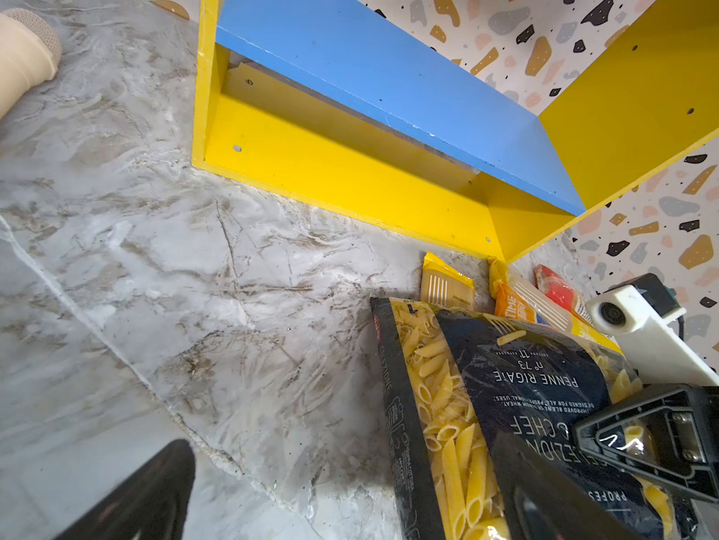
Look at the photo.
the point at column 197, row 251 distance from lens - 29.5 centimetres
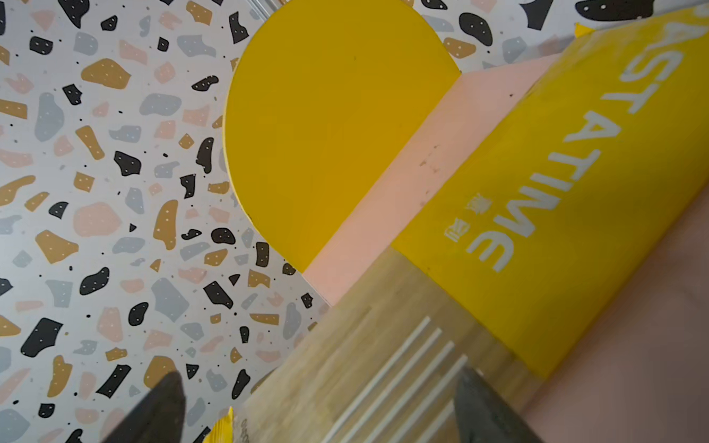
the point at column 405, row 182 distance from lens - 24.9 centimetres
